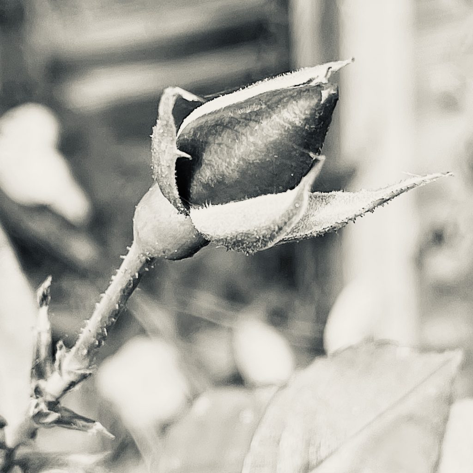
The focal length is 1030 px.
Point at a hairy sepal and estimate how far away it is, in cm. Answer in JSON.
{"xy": [265, 87], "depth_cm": 14.3}
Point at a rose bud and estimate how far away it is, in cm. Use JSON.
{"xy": [251, 169], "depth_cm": 14.1}
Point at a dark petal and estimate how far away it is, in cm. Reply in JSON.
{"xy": [254, 144], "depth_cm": 13.9}
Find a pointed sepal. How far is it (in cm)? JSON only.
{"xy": [347, 207], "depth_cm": 14.5}
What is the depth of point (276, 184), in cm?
14.1
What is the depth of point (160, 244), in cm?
15.3
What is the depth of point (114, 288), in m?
0.16
